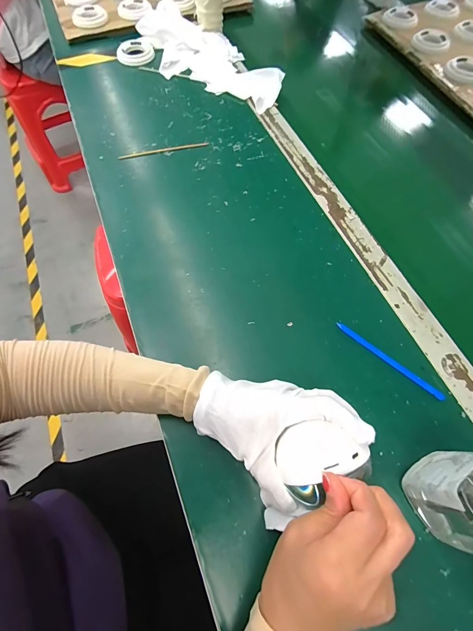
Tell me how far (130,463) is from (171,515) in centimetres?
10.3

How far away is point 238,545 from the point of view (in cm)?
27.2

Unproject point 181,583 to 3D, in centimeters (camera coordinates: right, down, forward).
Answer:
(-6.9, 33.5, 38.4)

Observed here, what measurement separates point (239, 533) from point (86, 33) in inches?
38.28

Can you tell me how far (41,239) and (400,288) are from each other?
1560 millimetres

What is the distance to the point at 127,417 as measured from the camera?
1.092 m

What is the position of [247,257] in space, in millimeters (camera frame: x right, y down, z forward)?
(15, -77, 410)

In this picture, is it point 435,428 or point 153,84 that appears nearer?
point 435,428

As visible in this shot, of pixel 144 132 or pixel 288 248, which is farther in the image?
pixel 144 132

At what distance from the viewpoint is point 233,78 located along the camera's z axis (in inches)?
23.81

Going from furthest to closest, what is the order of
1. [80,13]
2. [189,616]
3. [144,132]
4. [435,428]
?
[80,13]
[144,132]
[189,616]
[435,428]

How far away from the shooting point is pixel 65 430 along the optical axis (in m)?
1.045

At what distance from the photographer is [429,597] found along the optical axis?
10.33 inches

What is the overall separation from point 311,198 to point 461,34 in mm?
622

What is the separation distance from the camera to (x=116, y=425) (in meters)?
1.073

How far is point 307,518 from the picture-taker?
21.4 cm

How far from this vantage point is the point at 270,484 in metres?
0.249

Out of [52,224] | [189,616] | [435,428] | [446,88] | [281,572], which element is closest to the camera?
[281,572]

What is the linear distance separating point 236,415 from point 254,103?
563mm

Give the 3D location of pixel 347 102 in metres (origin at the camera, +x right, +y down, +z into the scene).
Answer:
(0.374, -0.715, 1.031)

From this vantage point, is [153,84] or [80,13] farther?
[80,13]

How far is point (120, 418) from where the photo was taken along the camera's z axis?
1080 millimetres

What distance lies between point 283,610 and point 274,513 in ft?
0.236
